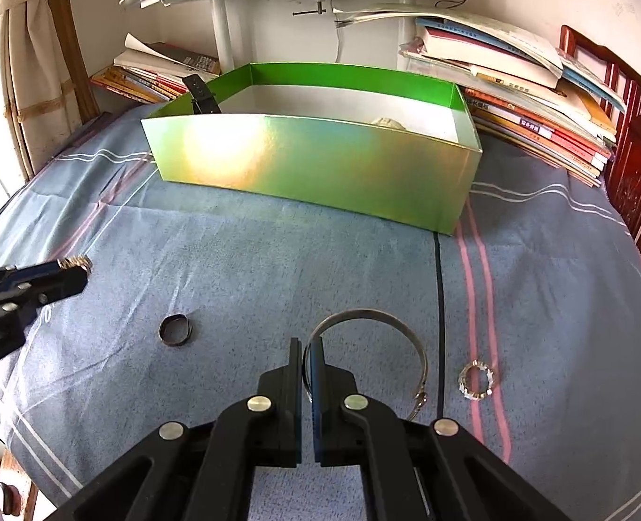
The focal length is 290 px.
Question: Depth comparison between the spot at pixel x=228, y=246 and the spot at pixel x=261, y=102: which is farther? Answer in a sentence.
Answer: Given the spot at pixel x=228, y=246 and the spot at pixel x=261, y=102, the farther one from the lens is the spot at pixel x=261, y=102.

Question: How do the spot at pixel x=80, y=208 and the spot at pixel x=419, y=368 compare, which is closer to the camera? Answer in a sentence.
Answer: In the comparison between the spot at pixel x=80, y=208 and the spot at pixel x=419, y=368, the closer to the camera is the spot at pixel x=419, y=368.

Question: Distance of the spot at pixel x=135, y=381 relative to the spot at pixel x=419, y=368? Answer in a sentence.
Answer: The distance separating the spot at pixel x=419, y=368 and the spot at pixel x=135, y=381 is roughly 15.8 cm.

